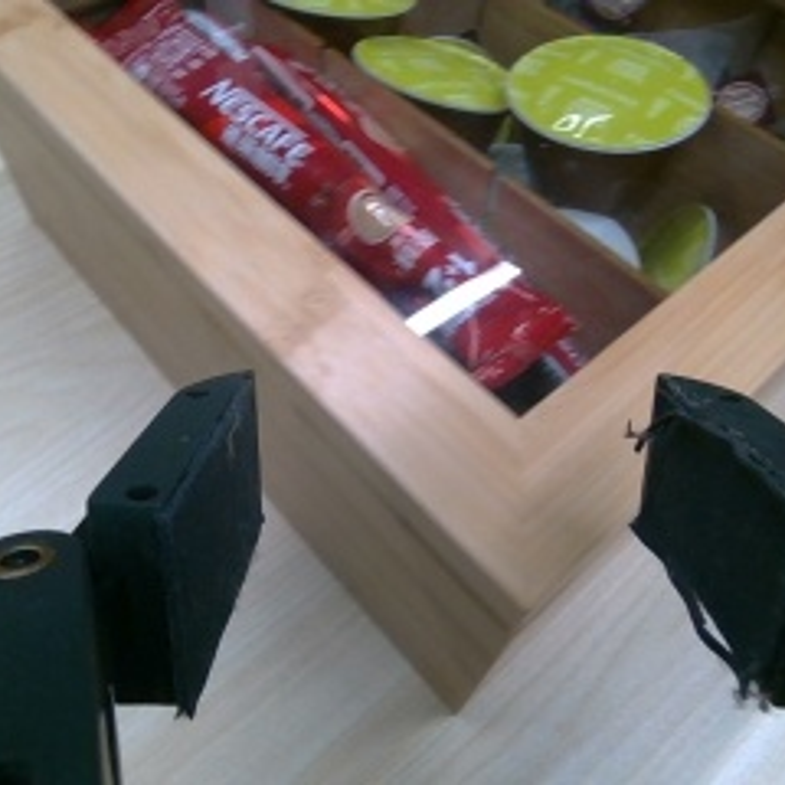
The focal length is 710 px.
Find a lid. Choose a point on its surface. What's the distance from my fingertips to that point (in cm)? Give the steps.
Where the fingertips would meet: at (456, 439), depth ~ 11.4 cm
Lid: at (606, 89), depth ~ 18.7 cm
Forward = object depth - fingertip depth = 18.7 - 11.4 = 7.3 cm
Right of the fingertips ~ 4.6 cm
Down from the fingertips ~ -8.8 cm
Straight-line distance = sqrt(forward**2 + right**2 + down**2) = sqrt(7.3**2 + 4.6**2 + (-8.8)**2) = 12.3 cm
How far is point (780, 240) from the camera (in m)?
0.150
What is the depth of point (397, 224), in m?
0.158
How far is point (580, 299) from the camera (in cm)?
16.9
